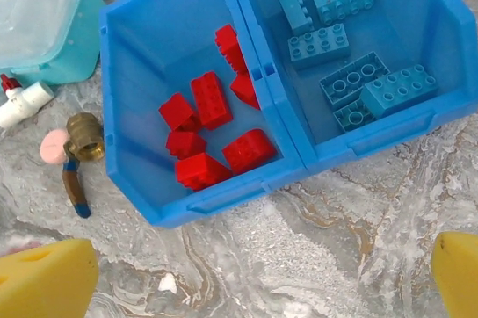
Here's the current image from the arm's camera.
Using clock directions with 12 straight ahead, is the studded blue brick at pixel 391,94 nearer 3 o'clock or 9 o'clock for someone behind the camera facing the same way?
3 o'clock
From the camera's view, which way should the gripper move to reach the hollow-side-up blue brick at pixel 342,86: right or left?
Right
